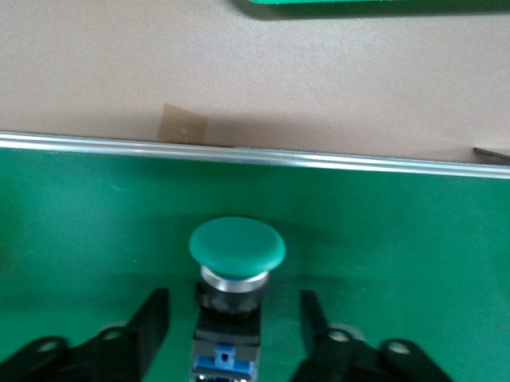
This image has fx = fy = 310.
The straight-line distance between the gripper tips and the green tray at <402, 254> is 3in.
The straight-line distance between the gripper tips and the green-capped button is 2in.
